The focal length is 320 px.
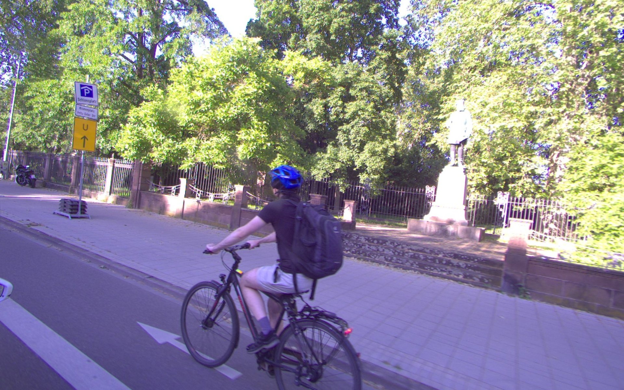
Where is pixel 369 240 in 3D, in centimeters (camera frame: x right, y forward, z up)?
(161, 923, -103)

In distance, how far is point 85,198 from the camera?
51.6 feet

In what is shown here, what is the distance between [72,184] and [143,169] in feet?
21.5

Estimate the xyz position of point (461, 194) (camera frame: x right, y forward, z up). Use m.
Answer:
(5.97, 12.94, 0.36)

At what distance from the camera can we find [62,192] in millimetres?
17605

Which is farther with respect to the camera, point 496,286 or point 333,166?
point 333,166

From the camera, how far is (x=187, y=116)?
1064 cm

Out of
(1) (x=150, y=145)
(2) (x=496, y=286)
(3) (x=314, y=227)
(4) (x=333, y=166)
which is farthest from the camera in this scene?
(4) (x=333, y=166)

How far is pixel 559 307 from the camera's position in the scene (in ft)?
19.5

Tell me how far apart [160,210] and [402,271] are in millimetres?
9949

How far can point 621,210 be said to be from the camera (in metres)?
7.60

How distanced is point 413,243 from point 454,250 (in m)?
1.07

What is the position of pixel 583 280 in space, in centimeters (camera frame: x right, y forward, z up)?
(496, 589, -136)

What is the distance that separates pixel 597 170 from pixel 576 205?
1.24 meters

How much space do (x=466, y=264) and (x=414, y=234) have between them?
15.6 ft

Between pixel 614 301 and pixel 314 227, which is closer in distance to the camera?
pixel 314 227

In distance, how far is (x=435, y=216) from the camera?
1314 cm

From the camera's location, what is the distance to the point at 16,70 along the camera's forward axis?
28277 mm

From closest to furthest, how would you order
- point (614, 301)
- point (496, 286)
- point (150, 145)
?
point (614, 301) < point (496, 286) < point (150, 145)

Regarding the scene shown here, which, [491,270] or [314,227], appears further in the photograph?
[491,270]

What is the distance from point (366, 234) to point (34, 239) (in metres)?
8.46

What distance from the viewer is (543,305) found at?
6.00 m

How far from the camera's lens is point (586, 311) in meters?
5.84
